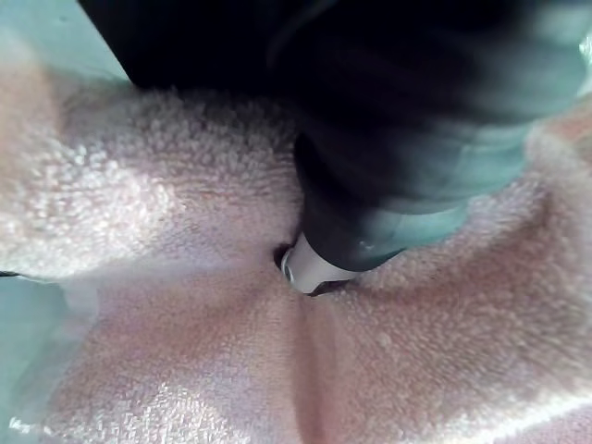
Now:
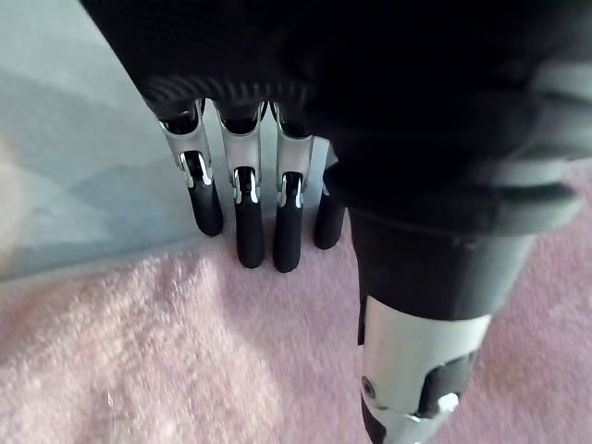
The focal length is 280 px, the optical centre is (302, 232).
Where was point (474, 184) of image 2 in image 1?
on the gripper
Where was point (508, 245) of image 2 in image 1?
moved
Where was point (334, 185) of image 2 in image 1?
on the gripper
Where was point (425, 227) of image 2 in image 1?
on the gripper
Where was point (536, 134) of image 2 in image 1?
on the gripper
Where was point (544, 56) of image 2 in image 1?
on the gripper
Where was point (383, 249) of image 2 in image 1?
on the gripper
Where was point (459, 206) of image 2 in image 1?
on the gripper
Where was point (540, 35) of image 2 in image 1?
on the gripper
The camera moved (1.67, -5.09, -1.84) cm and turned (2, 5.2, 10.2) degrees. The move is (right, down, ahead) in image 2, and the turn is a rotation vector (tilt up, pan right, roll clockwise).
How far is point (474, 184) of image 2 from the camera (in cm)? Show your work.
Match in image 1: it moves with the camera, so can't triangulate
Estimated depth ≈ 5.1 cm
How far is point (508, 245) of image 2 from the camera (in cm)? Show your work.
Match in image 1: it moved, so can't triangulate
Estimated depth ≈ 5.6 cm
